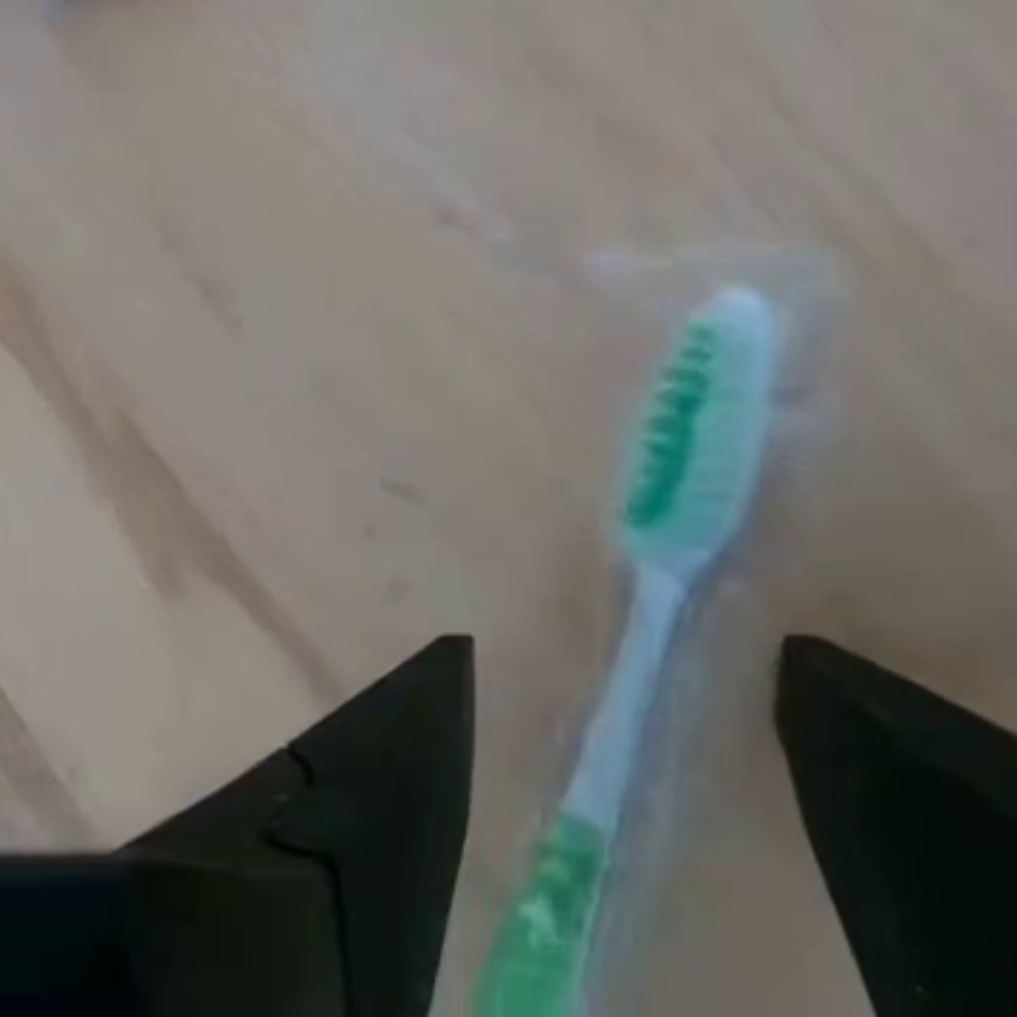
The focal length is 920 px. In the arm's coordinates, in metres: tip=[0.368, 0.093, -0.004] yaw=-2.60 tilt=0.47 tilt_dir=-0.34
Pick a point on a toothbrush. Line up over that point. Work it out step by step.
Toothbrush: pixel (702, 425)
Going straight down, the gripper lands at: (629, 668)
Offset right in the picture ~ 0.009 m
Offset up in the picture ~ 0.028 m
Picture right, in the arm's axes = (cos(yaw), sin(yaw)) = (cos(-2.60), sin(-2.60)) = (-0.857, -0.516)
Picture up, in the arm's axes = (-sin(yaw), cos(yaw)) = (0.516, -0.857)
Move = offset right * picture right + offset up * picture up = 0.009 * (-0.857, -0.516) + 0.028 * (0.516, -0.857) = (0.007, -0.029) m
Goal = tip + move = (0.368, 0.093) + (0.007, -0.029) = (0.375, 0.064) m
Length of the move = sqrt(0.007**2 + (-0.029)**2) = 0.030 m
Lined up before moving (within 0.02 m)? 0.030 >= 0.02, so no
